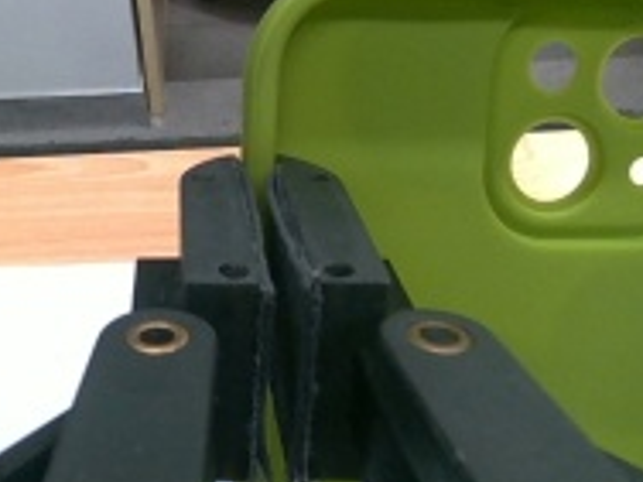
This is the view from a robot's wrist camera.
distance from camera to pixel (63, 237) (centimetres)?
30.4
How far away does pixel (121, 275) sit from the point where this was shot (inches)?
10.5
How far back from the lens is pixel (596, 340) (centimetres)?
17.6
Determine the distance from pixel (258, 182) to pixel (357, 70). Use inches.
1.3
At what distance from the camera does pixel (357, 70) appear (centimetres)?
14.0
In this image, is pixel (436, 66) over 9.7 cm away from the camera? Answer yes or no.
Yes
